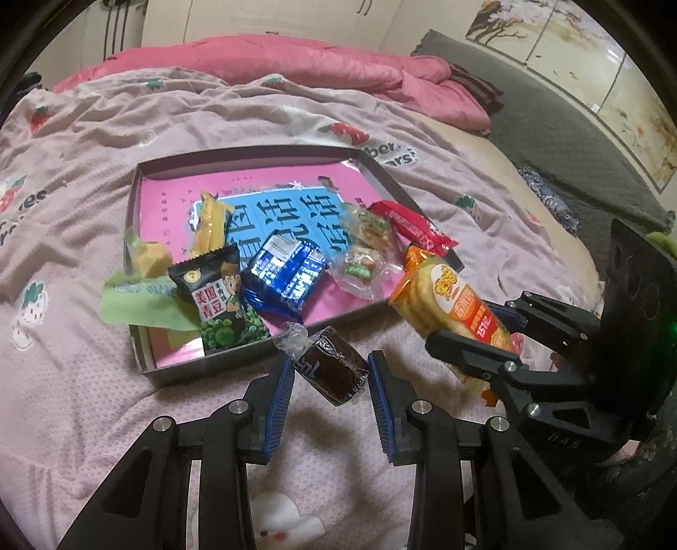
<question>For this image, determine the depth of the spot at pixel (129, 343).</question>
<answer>13.8 centimetres</answer>
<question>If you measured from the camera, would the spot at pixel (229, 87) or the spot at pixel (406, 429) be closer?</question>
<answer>The spot at pixel (406, 429)</answer>
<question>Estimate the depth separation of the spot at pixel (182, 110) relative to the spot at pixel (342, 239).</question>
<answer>4.3 centimetres</answer>
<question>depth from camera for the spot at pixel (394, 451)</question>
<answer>6.4 centimetres</answer>
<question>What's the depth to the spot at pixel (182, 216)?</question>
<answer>21.4 centimetres</answer>
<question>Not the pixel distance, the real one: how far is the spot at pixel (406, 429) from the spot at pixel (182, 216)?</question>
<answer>24.8 centimetres</answer>
